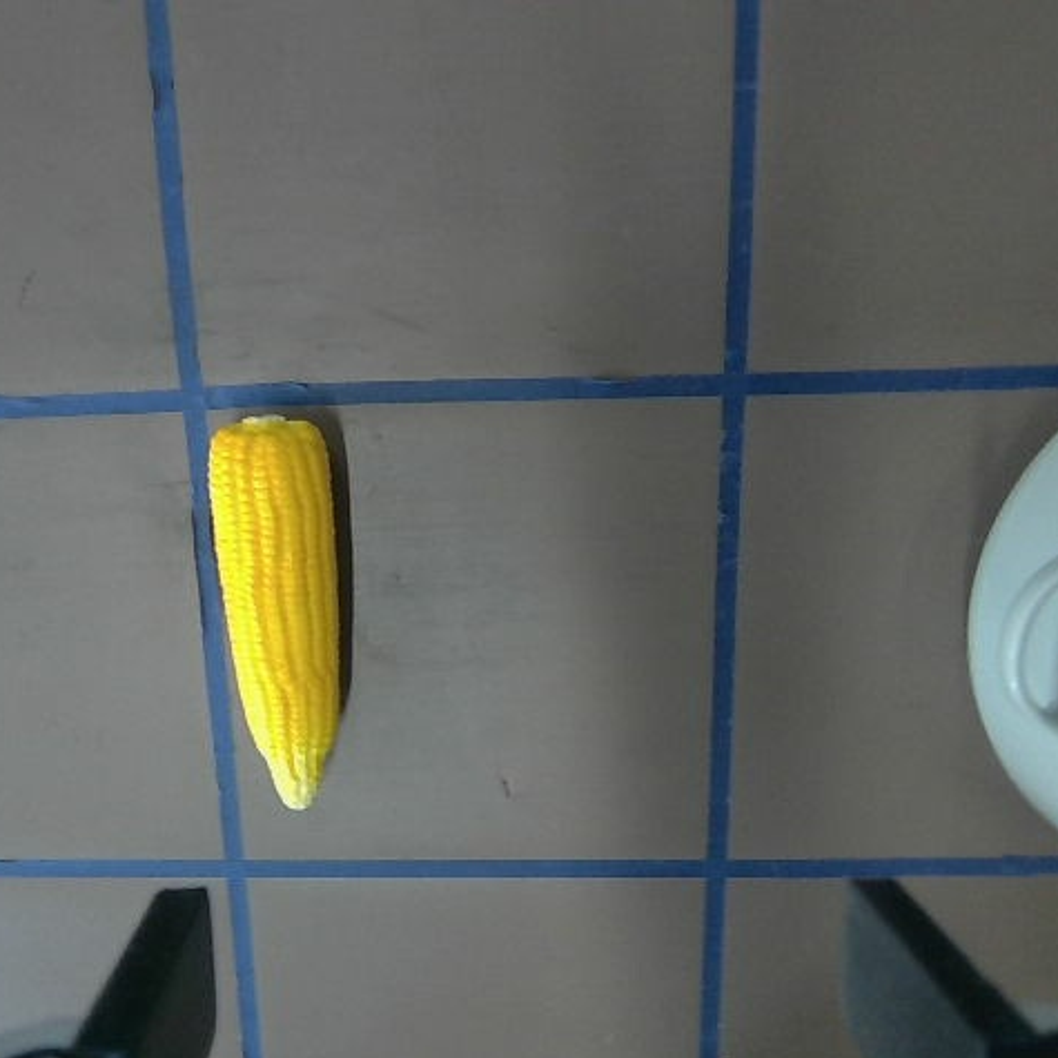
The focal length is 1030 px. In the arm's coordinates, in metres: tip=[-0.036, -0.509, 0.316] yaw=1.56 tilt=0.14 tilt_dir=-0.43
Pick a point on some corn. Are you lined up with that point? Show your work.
Corn: at (270, 488)
Spot straight below the gripper: (506, 502)
Gap right in the image ≈ -0.097 m
Gap up in the image ≈ 0.015 m
Image right, in the arm's axes = (cos(yaw), sin(yaw)) = (cos(1.56), sin(1.56)) = (0.011, 1.000)
Image up, in the arm's axes = (-sin(yaw), cos(yaw)) = (-1.000, 0.011)
Move = gap right * image right + gap up * image up = -0.097 * (0.011, 1.000) + 0.015 * (-1.000, 0.011) = (-0.016, -0.097) m
Goal = tip + move = (-0.036, -0.509) + (-0.016, -0.097) = (-0.052, -0.606) m
Length of the move = sqrt((-0.016)^2 + (-0.097)^2) = 0.098 m
Lined up (within 0.02 m)? 0.098 >= 0.02, so no
